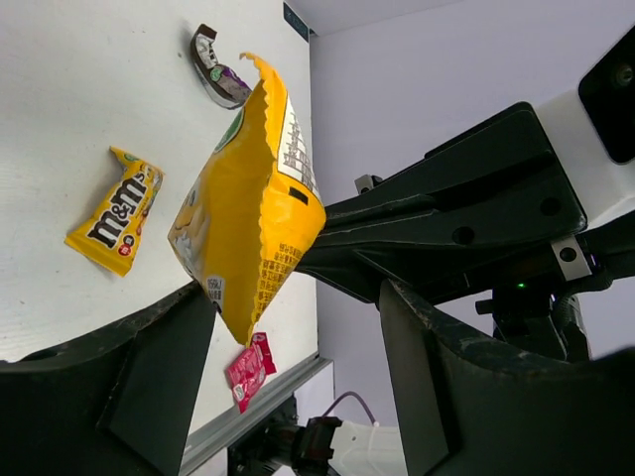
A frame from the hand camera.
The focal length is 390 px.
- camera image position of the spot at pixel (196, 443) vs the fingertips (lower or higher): lower
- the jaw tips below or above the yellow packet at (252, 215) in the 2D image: below
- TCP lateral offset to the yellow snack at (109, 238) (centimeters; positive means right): -18.7
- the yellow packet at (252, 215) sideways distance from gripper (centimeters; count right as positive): -0.8
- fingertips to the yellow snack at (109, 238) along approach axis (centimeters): 15.4
